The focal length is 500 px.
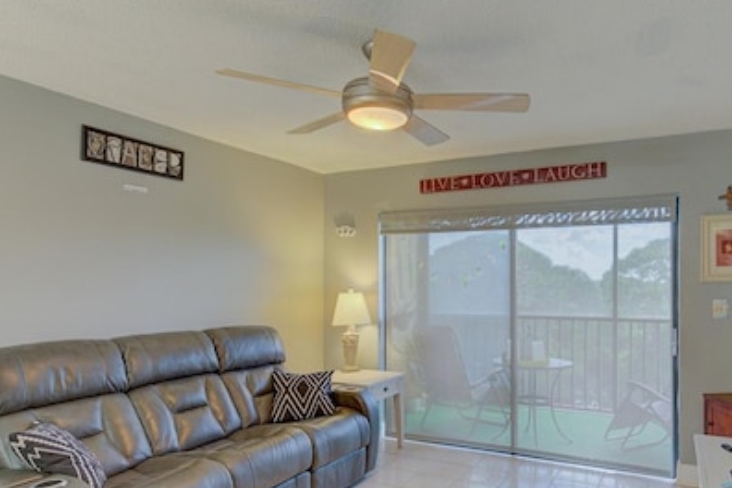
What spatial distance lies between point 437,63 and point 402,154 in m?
1.86

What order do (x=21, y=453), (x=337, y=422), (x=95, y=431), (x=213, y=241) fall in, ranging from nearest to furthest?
1. (x=21, y=453)
2. (x=95, y=431)
3. (x=337, y=422)
4. (x=213, y=241)

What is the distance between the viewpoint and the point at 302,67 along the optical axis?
2.65 m

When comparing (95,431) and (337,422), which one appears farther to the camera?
(337,422)

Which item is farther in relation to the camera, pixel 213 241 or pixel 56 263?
pixel 213 241

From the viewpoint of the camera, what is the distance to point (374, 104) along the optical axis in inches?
89.1

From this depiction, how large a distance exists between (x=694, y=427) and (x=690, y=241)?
1355 millimetres

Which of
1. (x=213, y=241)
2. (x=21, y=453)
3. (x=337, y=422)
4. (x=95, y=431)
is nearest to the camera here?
(x=21, y=453)

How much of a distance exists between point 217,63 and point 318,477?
7.93 ft

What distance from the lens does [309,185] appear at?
5063 mm

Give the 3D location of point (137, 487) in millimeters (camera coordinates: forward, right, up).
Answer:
(2366, -1002, -1098)

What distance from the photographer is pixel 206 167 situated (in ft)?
13.5

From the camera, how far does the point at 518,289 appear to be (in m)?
4.10

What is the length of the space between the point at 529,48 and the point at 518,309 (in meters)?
2.36

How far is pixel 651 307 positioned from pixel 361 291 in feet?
8.48

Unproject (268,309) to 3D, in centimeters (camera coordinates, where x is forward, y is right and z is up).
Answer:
(454, -81, -59)

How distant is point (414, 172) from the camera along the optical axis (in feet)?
15.2

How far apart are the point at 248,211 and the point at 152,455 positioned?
209cm

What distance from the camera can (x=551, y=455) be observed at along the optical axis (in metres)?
3.85

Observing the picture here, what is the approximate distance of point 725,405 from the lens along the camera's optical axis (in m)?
3.11

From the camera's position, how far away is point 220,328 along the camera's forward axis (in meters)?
3.91

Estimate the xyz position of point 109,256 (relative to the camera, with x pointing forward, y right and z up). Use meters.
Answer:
(3.49, -1.59, -0.09)
